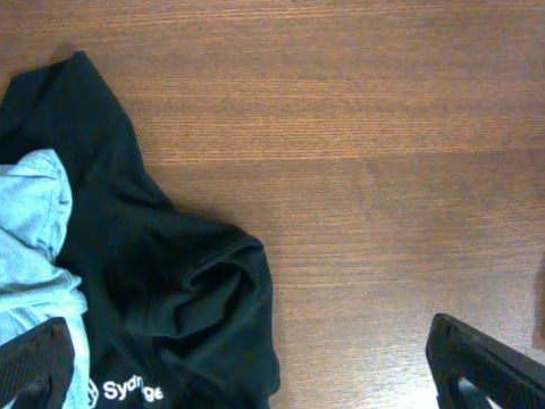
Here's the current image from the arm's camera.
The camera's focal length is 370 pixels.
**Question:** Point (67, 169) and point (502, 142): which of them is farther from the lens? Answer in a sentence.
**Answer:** Of point (67, 169) and point (502, 142), the more distant from the viewpoint is point (502, 142).

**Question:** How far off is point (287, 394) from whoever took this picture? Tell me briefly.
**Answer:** By my estimate, point (287, 394) is 11.6 inches from the camera.

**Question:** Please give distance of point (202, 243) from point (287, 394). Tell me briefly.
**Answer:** Straight-line distance, point (202, 243) to point (287, 394): 5.5 inches.

